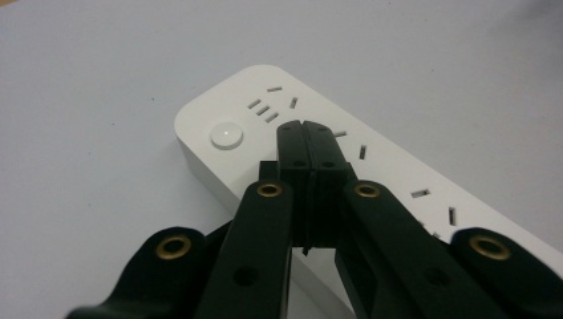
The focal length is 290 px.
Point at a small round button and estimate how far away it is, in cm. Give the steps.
Pixel: (227, 130)
Edge pixels: (211, 136), (242, 136)
Apparent size = 242 - 211 = 31 px
Physical size ≈ 1.4 cm
Distance = focal length · physical size / apparent size = 290 · 1.4 / 31 = 13.1 cm
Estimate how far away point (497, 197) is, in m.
0.15
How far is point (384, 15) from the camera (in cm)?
24.6
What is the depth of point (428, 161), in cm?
16.1
